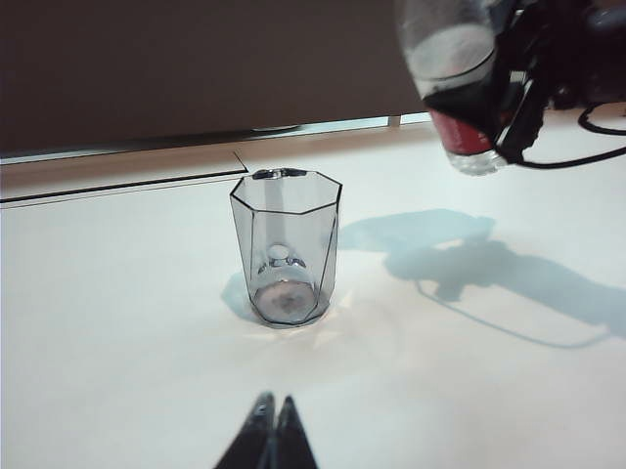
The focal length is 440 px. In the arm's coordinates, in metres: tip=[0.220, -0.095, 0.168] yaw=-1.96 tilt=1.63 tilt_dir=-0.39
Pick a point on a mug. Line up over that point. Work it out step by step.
Mug: pixel (285, 248)
Where the gripper would land: below the image
Gap right in the image ≈ -0.017 m
Gap up in the image ≈ 0.200 m
Image right, in the arm's axes = (cos(yaw), sin(yaw)) = (cos(-1.96), sin(-1.96)) = (-0.379, -0.925)
Image up, in the arm's axes = (-sin(yaw), cos(yaw)) = (0.925, -0.379)
Move = gap right * image right + gap up * image up = -0.017 * (-0.379, -0.925) + 0.200 * (0.925, -0.379) = (0.191, -0.060) m
New position = tip + move = (0.220, -0.095) + (0.191, -0.060) = (0.411, -0.155) m
Distance to move = sqrt(0.191^2 + (-0.060)^2) = 0.200 m
Lined up before the move (within 0.02 m)? 0.200 >= 0.02, so no
